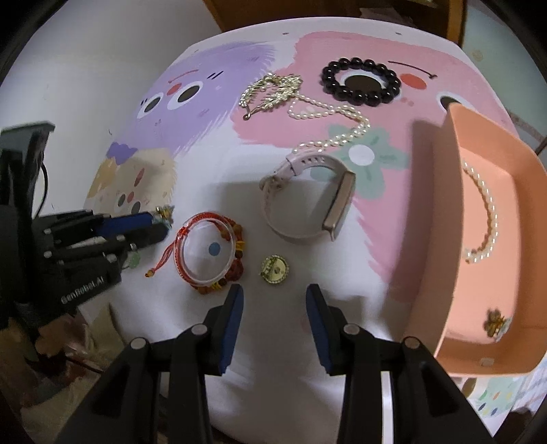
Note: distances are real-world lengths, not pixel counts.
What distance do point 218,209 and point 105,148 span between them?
532 millimetres

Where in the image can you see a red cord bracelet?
(208,251)

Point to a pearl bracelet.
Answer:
(484, 219)

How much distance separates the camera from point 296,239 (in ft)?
0.456

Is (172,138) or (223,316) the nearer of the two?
(223,316)

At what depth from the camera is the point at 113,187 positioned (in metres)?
0.234

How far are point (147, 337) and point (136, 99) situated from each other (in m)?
0.780

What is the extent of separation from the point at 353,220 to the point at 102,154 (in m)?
0.602

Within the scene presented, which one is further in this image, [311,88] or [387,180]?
[311,88]

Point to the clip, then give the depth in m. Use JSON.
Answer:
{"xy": [164, 211], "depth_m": 0.179}

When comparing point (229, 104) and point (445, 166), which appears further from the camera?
point (229, 104)

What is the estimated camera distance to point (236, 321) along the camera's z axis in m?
0.093

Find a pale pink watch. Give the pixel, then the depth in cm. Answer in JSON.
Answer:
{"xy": [307, 211], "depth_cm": 14.3}

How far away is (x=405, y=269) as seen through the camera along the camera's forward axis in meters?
0.114

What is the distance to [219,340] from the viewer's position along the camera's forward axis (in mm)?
71

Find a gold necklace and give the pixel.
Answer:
(270,92)

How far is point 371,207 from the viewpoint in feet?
0.429

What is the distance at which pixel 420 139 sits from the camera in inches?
5.20

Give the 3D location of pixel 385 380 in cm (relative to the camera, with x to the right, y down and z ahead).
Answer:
(7.2, 9.4, 9.6)

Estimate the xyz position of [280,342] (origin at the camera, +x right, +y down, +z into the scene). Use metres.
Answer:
(0.004, 0.070, 0.123)

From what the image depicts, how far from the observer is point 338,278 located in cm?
12.5

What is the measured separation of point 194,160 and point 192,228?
75mm

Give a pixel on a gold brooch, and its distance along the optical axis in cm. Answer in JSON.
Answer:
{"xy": [275, 269], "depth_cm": 13.5}
